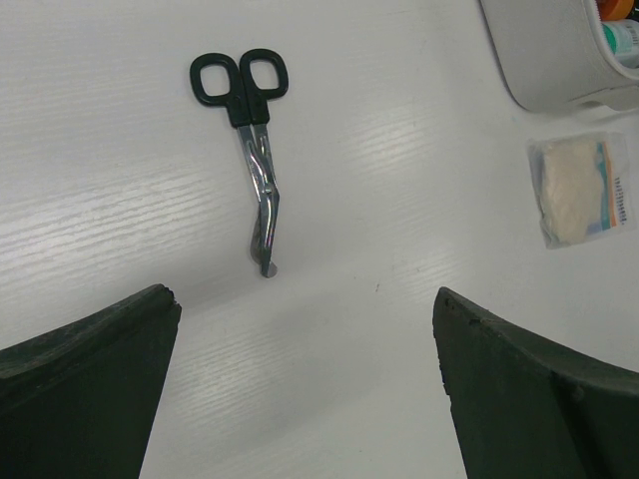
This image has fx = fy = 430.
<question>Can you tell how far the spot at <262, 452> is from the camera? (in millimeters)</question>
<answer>About 275 mm from the camera.</answer>
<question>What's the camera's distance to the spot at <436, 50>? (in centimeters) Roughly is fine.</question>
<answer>Around 34 cm.</answer>
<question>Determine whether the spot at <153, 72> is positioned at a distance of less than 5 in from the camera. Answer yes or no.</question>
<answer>no</answer>
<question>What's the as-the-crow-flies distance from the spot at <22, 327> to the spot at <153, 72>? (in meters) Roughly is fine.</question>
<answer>~0.16 m</answer>
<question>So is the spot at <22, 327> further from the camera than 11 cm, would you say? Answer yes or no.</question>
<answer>yes</answer>
